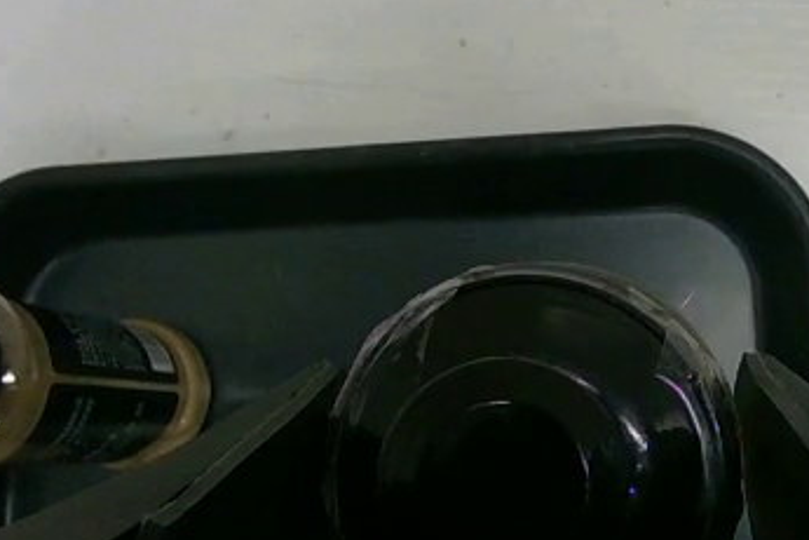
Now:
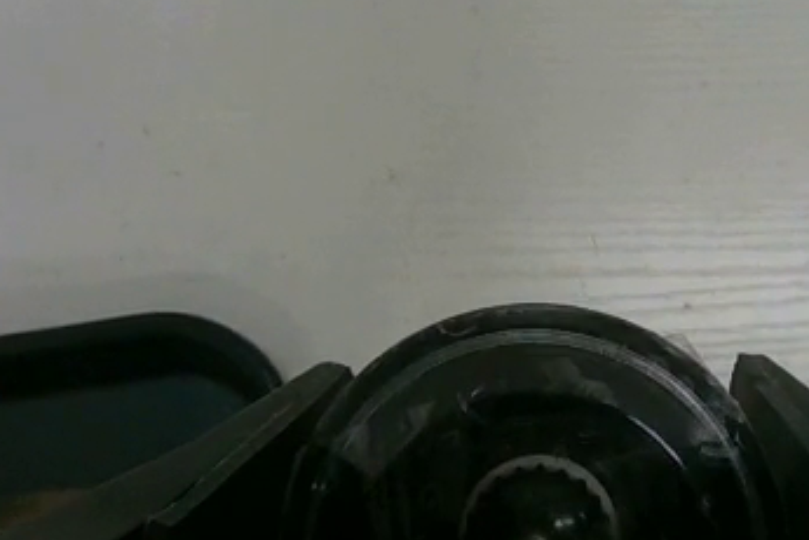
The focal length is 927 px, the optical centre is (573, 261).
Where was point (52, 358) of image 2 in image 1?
[562, 167]
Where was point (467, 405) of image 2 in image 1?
moved
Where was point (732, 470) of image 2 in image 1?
on the gripper
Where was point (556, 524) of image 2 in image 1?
moved
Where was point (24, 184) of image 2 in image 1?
[511, 4]
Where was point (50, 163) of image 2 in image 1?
out of view
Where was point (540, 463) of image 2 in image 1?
moved
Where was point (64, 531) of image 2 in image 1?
on the gripper
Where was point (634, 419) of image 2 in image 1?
moved
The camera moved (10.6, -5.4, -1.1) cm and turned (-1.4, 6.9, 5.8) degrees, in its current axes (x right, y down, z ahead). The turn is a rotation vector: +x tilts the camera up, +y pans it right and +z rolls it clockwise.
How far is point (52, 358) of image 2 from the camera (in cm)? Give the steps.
Same point in image 1: (562, 167)
Lens distortion: small
With the camera's turn undone = (562, 167) rotated by (1.4, -6.9, -5.8) degrees = (439, 150)
Shift in x = 439 − 52 = 387 px
Pixels from centre = 439 − 573 = -134 px
Depth = (focal length × move right − pixels from centre × move ahead) / shift = (927 × 10.6 − (-134) × (-1.1)) / 387 = (9826.2 − 147.4) / 387 = 9678.8 / 387 = 25.0 cm
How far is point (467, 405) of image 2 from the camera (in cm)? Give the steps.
Same point in image 1: it moved, so can't triangulate
Estimated depth ≈ 10.6 cm
